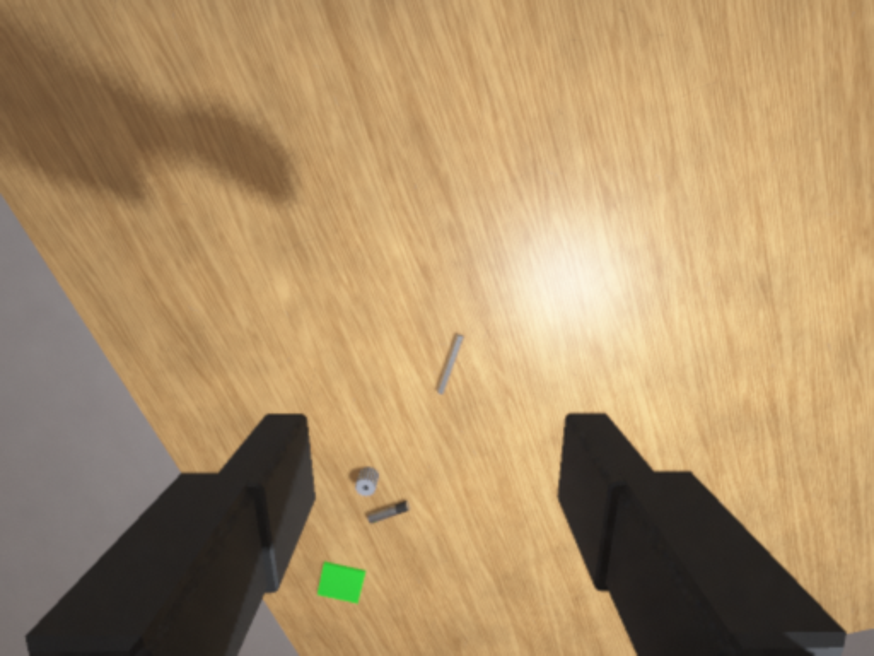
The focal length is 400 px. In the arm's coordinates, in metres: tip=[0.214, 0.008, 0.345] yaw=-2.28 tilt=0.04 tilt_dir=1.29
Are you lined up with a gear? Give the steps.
Gear: at (367, 480)
Going straight down, the gripper lands at: (445, 274)
Offset right in the image ≈ -0.073 m
Offset up in the image ≈ -0.194 m
Image right, in the arm's axes = (cos(yaw), sin(yaw)) = (cos(-2.28), sin(-2.28)) = (-0.651, -0.759)
Image up, in the arm's axes = (-sin(yaw), cos(yaw)) = (0.759, -0.651)
Move = offset right * image right + offset up * image up = -0.073 * (-0.651, -0.759) + (-0.194) * (0.759, -0.651) = (-0.100, 0.182) m
New position = tip + move = (0.214, 0.008) + (-0.100, 0.182) = (0.114, 0.190) m
Length of the move = sqrt((-0.100)^2 + 0.182^2) = 0.208 m
Lined up (within 0.02 m)? 0.208 >= 0.02, so no
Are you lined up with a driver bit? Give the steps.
Driver bit: at (449, 363)
Going straight down, the gripper lands at: (445, 274)
Offset right in the image ≈ 0.004 m
Offset up in the image ≈ -0.078 m
Image right, in the arm's axes = (cos(yaw), sin(yaw)) = (cos(-2.28), sin(-2.28)) = (-0.651, -0.759)
Image up, in the arm's axes = (-sin(yaw), cos(yaw)) = (0.759, -0.651)
Move = offset right * image right + offset up * image up = 0.004 * (-0.651, -0.759) + (-0.078) * (0.759, -0.651) = (-0.062, 0.048) m
New position = tip + move = (0.214, 0.008) + (-0.062, 0.048) = (0.152, 0.056) m
Length of the move = sqrt((-0.062)^2 + 0.048^2) = 0.078 m
Lined up (within 0.02 m)? 0.078 >= 0.02, so no
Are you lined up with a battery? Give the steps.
Battery: at (388, 511)
Going straight down, the gripper lands at: (445, 274)
Offset right in the image ≈ -0.057 m
Offset up in the image ≈ -0.240 m
Image right, in the arm's axes = (cos(yaw), sin(yaw)) = (cos(-2.28), sin(-2.28)) = (-0.651, -0.759)
Image up, in the arm's axes = (-sin(yaw), cos(yaw)) = (0.759, -0.651)
Move = offset right * image right + offset up * image up = -0.057 * (-0.651, -0.759) + (-0.240) * (0.759, -0.651) = (-0.145, 0.200) m
New position = tip + move = (0.214, 0.008) + (-0.145, 0.200) = (0.069, 0.208) m
Length of the move = sqrt((-0.145)^2 + 0.200^2) = 0.247 m
Lined up (within 0.02 m)? 0.247 >= 0.02, so no
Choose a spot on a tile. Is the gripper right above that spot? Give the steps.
Tile: at (340, 581)
Going straight down, the gripper lands at: (445, 274)
Offset right in the image ≈ -0.115 m
Offset up in the image ≈ -0.341 m
Image right, in the arm's axes = (cos(yaw), sin(yaw)) = (cos(-2.28), sin(-2.28)) = (-0.651, -0.759)
Image up, in the arm's axes = (-sin(yaw), cos(yaw)) = (0.759, -0.651)
Move = offset right * image right + offset up * image up = -0.115 * (-0.651, -0.759) + (-0.341) * (0.759, -0.651) = (-0.184, 0.309) m
New position = tip + move = (0.214, 0.008) + (-0.184, 0.309) = (0.030, 0.317) m
Length of the move = sqrt((-0.184)^2 + 0.309^2) = 0.360 m
Lined up (within 0.02 m)? 0.360 >= 0.02, so no
